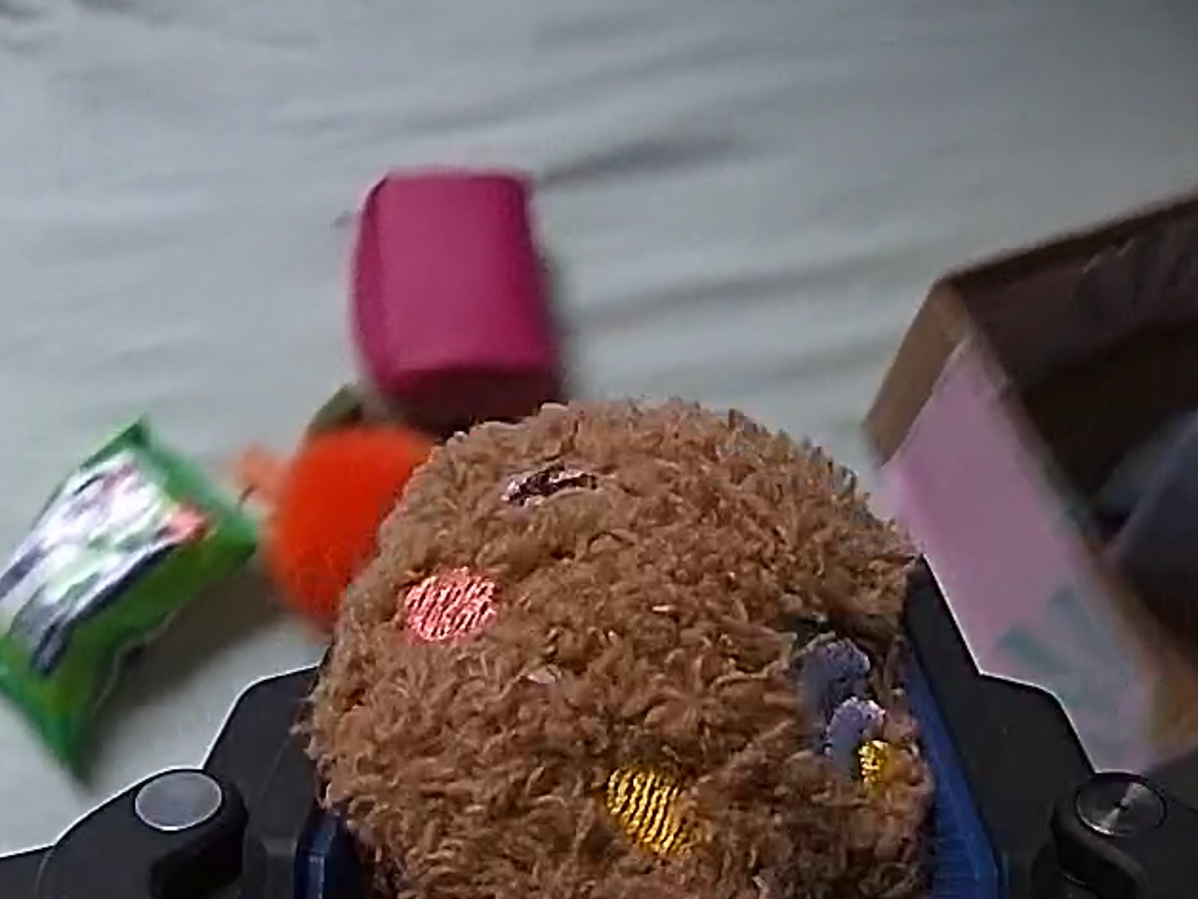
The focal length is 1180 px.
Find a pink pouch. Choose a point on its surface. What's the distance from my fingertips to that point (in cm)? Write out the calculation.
Where the fingertips would meet: at (653, 599), depth ≈ 13.1 cm
Pink pouch: at (456, 336), depth ≈ 41.3 cm
Ahead = object depth − fingertip depth = 41.3 − 13.1 = 28.2 cm
Right of the fingertips ≈ -7.0 cm
Down from the fingertips ≈ -1.9 cm
Total distance = √(ahead² + right² + down²) = √(28.2² + (-7.0)² + (-1.9)²) = 29.1 cm
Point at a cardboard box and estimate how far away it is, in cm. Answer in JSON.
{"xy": [1008, 432], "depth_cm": 35.0}
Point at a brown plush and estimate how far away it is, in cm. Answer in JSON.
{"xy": [582, 785], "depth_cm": 7.4}
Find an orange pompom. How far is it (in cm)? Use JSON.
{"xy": [329, 501], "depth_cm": 35.2}
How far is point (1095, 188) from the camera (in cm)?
54.7
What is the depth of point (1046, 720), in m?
0.087
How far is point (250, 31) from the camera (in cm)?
54.0
